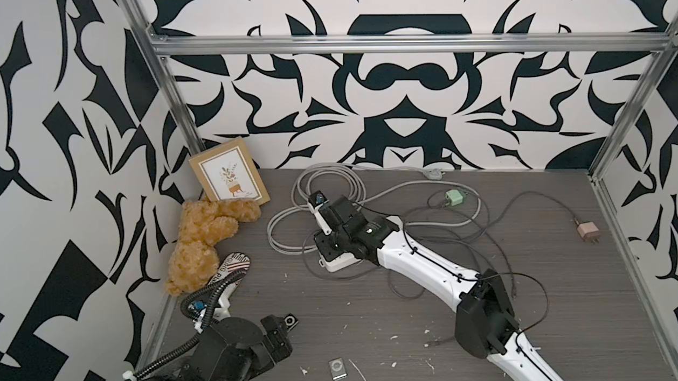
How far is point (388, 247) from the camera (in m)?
0.714
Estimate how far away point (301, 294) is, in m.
0.974
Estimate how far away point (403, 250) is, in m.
0.708
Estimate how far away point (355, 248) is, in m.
0.742
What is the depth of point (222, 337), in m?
0.471
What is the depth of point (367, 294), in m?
0.979
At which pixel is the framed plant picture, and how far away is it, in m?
(227, 173), 1.067 m
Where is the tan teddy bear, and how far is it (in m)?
(194, 257), 0.936 m
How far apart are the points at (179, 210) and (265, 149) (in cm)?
30.6
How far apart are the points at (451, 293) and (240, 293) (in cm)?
56.8
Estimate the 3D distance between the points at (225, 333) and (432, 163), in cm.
89.5
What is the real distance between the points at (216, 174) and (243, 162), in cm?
7.3
